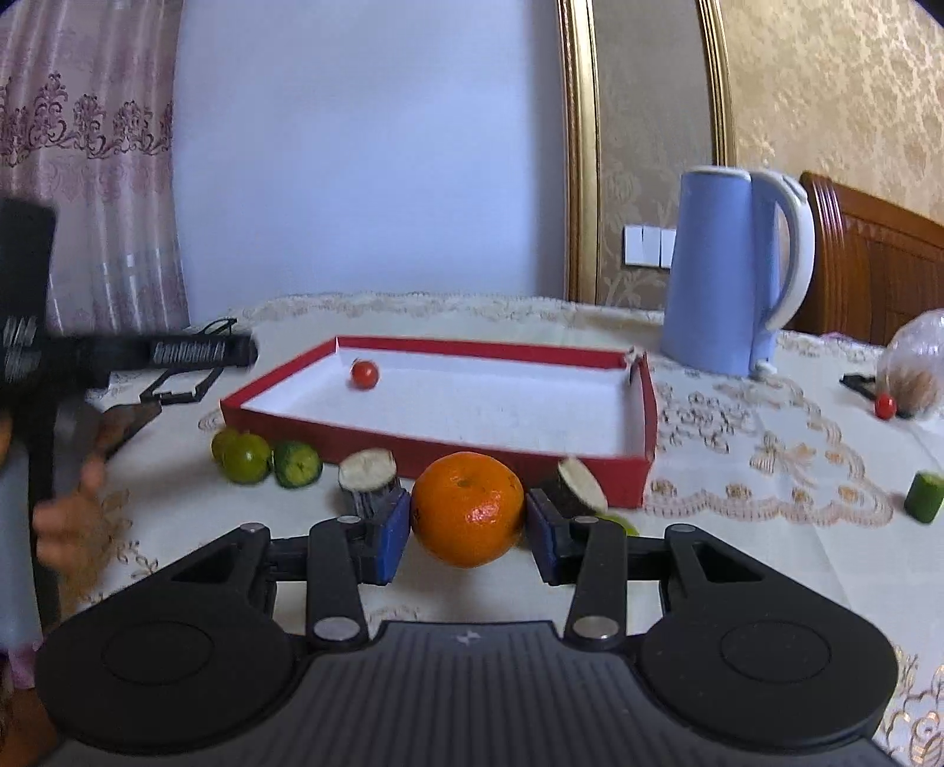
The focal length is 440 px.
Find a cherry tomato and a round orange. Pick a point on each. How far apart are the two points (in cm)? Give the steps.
Cherry tomato: pixel (365, 374), depth: about 41.0 cm
Round orange: pixel (466, 510), depth: about 12.7 cm
Difference across the image: about 11.0 cm
Depth difference = 41.0 - 12.7 = 28.3 cm
Total distance = sqrt(difference across the image^2 + depth difference^2) = sqrt(11.0^2 + 28.3^2) = 30.4 cm
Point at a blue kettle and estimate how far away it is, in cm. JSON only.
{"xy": [729, 304], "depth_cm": 40.8}
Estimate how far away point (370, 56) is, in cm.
90.6
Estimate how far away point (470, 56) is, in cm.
88.0
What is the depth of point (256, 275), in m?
1.191
